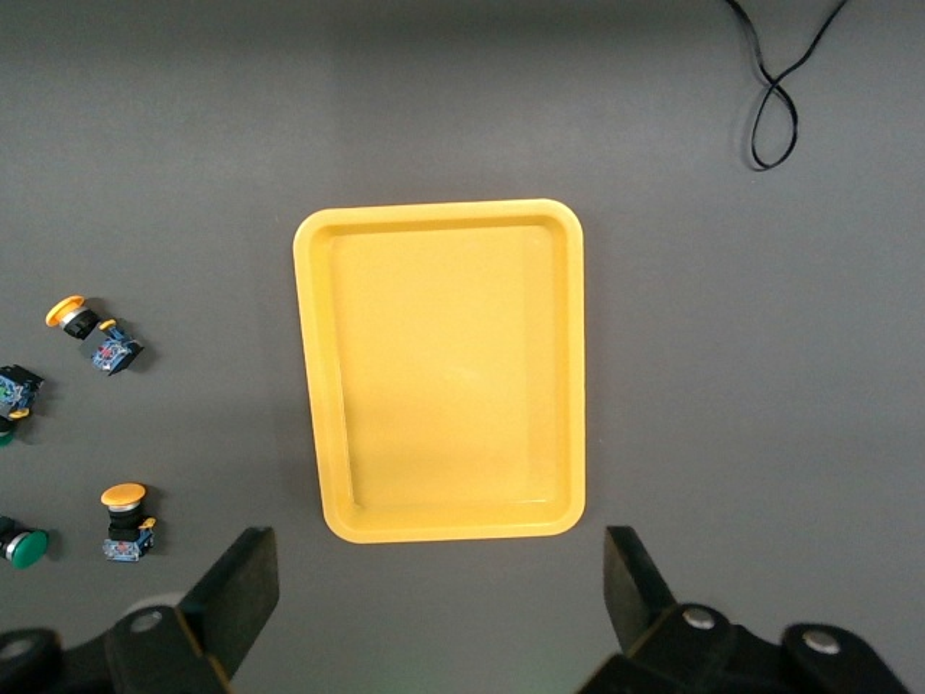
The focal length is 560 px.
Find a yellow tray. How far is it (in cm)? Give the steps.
Pixel: (441, 311)
Edges: (436, 203), (450, 539)
Apparent size = sqrt((450 - 436)^2 + (539 - 203)^2) = 336 px
True size: about 33.4 cm
Depth = focal length * true size / apparent size = 560 * 33.4 / 336 = 55.7 cm
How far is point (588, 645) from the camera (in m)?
0.627
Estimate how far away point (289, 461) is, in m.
0.588
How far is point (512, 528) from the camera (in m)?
0.572
